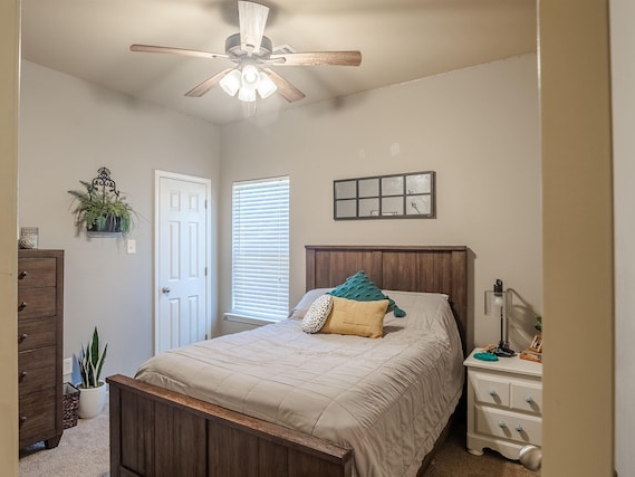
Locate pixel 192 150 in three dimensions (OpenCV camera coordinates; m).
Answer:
(-1.39, -0.98, 4.30)

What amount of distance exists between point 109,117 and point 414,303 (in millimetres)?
3131

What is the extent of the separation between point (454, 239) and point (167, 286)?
9.25 ft

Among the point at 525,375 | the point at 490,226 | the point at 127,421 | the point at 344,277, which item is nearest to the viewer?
the point at 127,421

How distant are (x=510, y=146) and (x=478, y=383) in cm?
177

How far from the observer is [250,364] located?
207 centimetres

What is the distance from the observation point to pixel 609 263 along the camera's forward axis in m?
0.49

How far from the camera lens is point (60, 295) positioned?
263 cm

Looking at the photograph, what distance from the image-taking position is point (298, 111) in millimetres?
4085

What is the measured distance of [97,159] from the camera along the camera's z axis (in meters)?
3.40

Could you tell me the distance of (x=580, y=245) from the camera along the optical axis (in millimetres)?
503

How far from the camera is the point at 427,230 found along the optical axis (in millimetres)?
3378

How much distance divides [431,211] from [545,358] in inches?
115

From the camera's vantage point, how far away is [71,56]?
287cm

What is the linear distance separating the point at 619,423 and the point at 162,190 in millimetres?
4039

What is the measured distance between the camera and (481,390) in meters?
2.61

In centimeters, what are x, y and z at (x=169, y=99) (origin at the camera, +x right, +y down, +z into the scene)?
(-146, -136, 379)

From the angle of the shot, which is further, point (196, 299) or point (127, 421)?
point (196, 299)

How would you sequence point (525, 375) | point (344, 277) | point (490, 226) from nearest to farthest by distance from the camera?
point (525, 375), point (490, 226), point (344, 277)

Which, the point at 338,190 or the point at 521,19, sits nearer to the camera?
the point at 521,19

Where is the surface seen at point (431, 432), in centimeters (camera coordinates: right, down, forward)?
(62, 106, 216)

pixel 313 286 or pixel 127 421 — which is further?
pixel 313 286

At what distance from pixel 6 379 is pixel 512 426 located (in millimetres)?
2765
